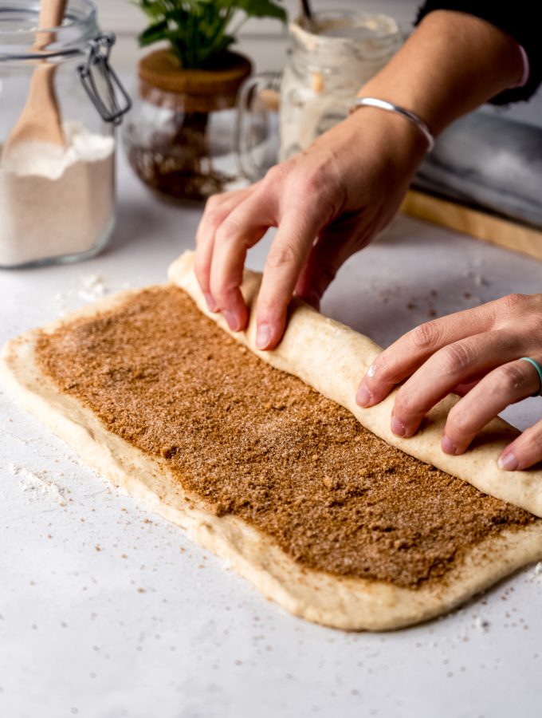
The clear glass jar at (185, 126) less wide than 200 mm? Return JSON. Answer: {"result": true}
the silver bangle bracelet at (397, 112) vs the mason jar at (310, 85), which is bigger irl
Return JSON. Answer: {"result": "mason jar"}
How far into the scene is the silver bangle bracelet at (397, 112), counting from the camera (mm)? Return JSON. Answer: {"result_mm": 842}
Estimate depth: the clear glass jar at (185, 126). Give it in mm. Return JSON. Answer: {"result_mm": 955}
